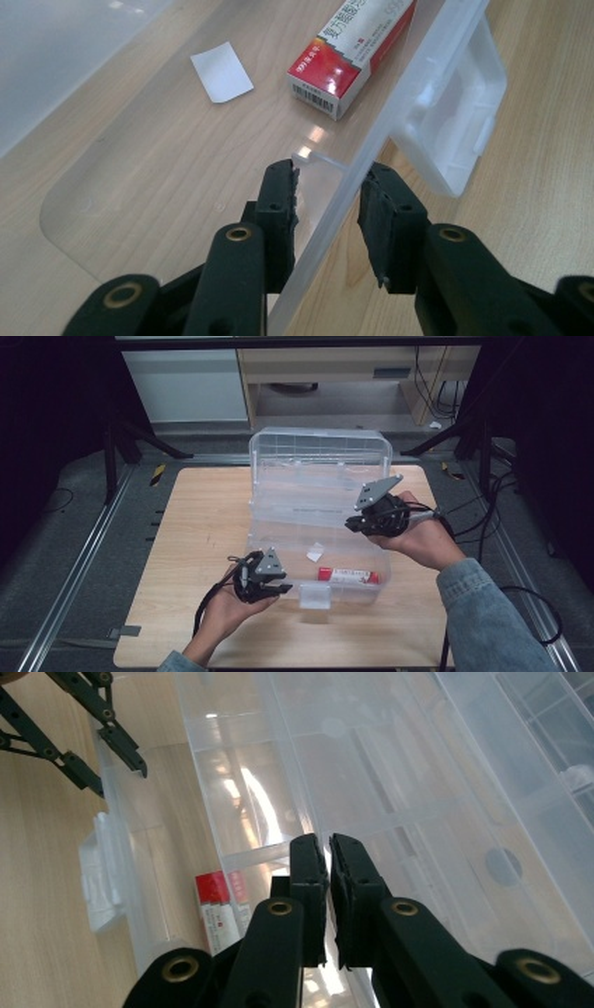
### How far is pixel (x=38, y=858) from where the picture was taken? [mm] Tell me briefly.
Maybe 265 mm.

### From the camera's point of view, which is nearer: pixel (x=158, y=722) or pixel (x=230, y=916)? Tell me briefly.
Pixel (x=230, y=916).

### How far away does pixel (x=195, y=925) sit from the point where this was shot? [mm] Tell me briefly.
271 mm.

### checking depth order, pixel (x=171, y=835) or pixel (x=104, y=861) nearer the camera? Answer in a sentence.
Pixel (x=104, y=861) is nearer the lens.

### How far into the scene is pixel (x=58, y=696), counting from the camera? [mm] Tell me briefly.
Estimated at 327 mm.

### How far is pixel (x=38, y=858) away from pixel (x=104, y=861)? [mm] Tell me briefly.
135 mm

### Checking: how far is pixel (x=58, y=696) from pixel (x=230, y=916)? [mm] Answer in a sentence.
The distance is about 306 mm.

